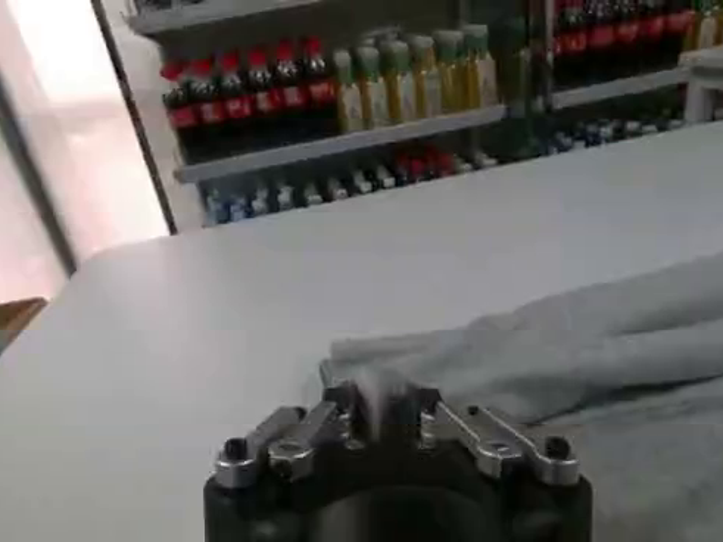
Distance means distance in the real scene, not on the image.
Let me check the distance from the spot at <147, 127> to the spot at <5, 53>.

Approximately 86.7 centimeters.

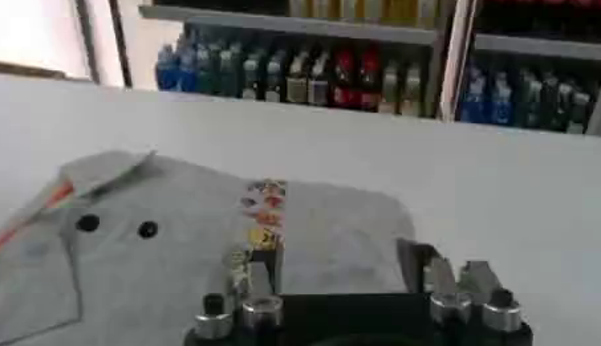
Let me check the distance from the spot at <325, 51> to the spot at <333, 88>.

Approximately 18.2 centimeters.

